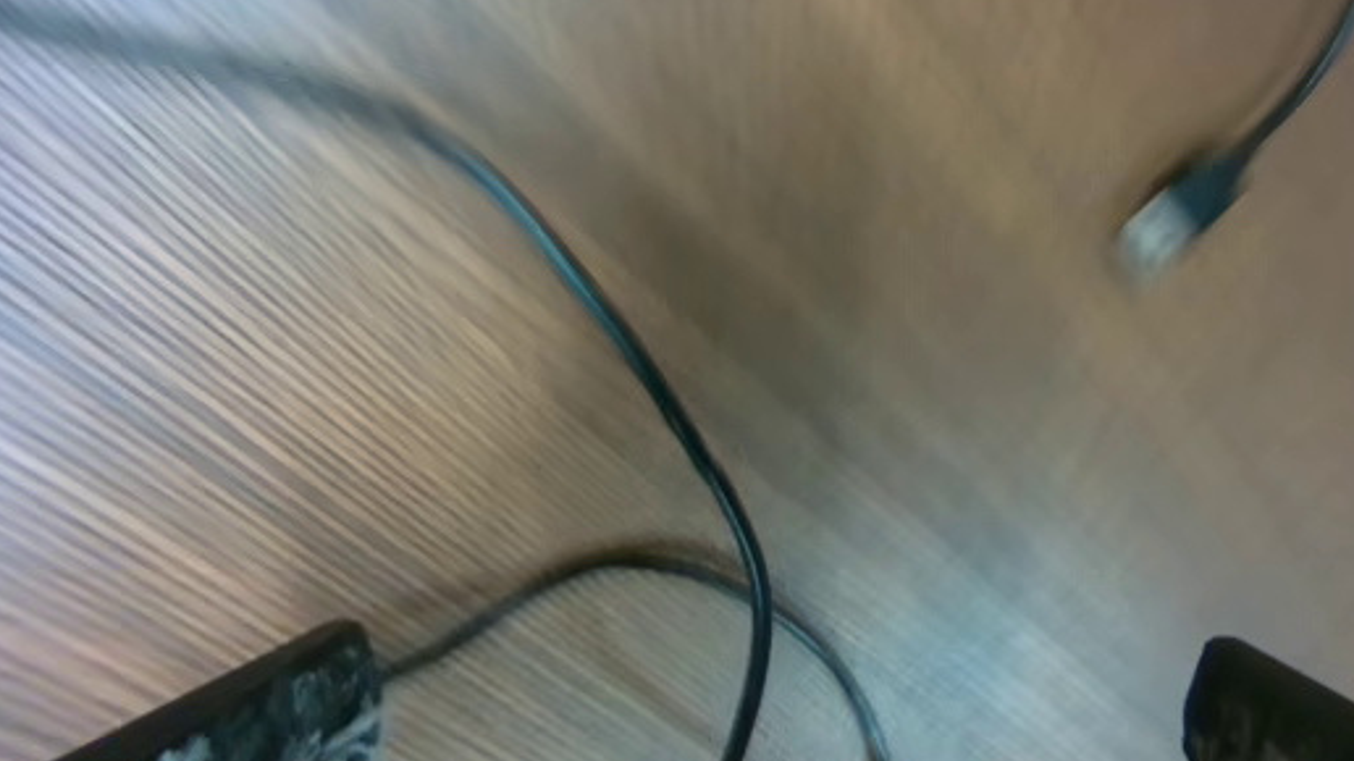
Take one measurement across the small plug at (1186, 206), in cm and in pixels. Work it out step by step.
Physical span ≈ 3.8 cm
Opposite edges: (1123, 270), (1238, 155)
Apparent span = sqrt((1238 - 1123)^2 + (270 - 155)^2) = 163 px
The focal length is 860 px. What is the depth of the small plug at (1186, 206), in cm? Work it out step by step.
Depth = focal length * physical span / apparent span = 860 * 3.8 / 163 = 20.0 cm
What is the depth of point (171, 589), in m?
0.145
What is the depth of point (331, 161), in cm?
13.4
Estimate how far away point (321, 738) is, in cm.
8.4
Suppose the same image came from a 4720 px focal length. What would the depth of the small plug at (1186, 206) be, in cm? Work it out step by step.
Depth = focal length * physical span / apparent span = 4720 * 3.8 / 163 = 110.0 cm
